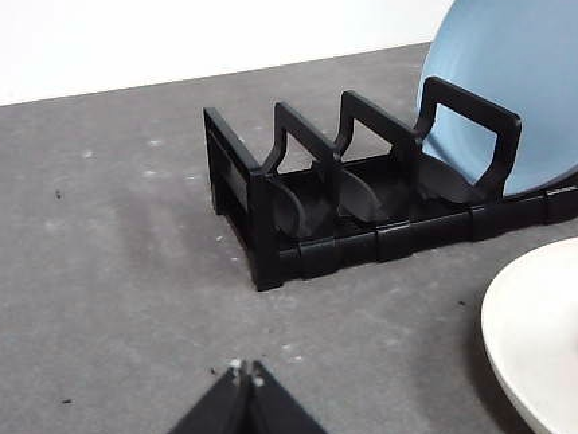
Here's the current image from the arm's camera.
Tell me the distance from the viewpoint to the surface at (x=12, y=251). Roughly is fine.
Approx. 41 cm.

Pick the nearer of the surface at (x=502, y=356) and the surface at (x=49, y=55).
The surface at (x=502, y=356).

Compare the depth of the surface at (x=45, y=144) and the surface at (x=553, y=121). Which is farther?
The surface at (x=45, y=144).

How far away does the surface at (x=293, y=218) sit from the point where this was shot? Roughly is fine.
Approx. 40 cm.

Please compute the straight-line distance between the surface at (x=45, y=144) and the surface at (x=49, y=55). Roughly is fine.
Approx. 17 cm.

I need to know if the surface at (x=6, y=290) is closer than 48 cm to the camera. Reply YES or NO.
YES.

Distance from the surface at (x=6, y=290) to the surface at (x=12, y=251)? Roughly is fine.
Approx. 5 cm.

